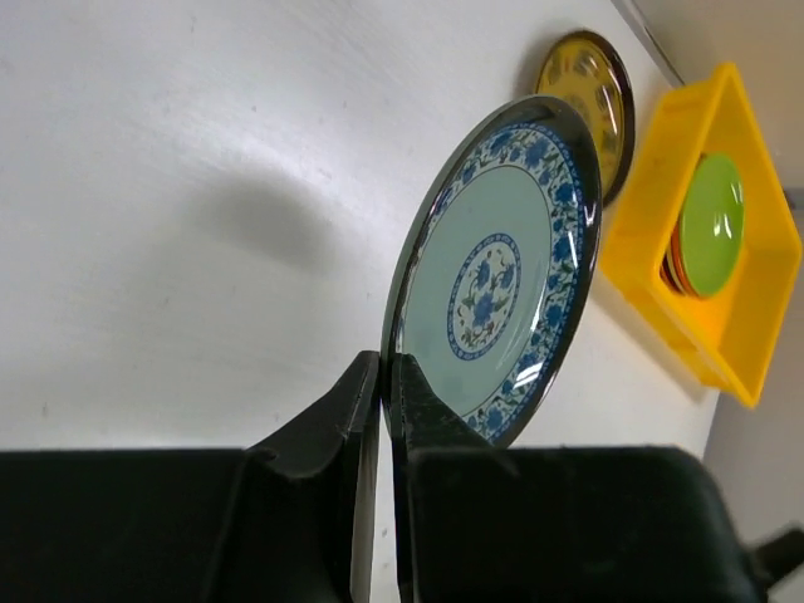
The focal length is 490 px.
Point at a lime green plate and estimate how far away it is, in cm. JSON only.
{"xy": [712, 214], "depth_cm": 50.4}
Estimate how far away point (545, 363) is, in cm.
22.2
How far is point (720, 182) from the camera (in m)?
0.503
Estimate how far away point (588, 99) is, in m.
0.432
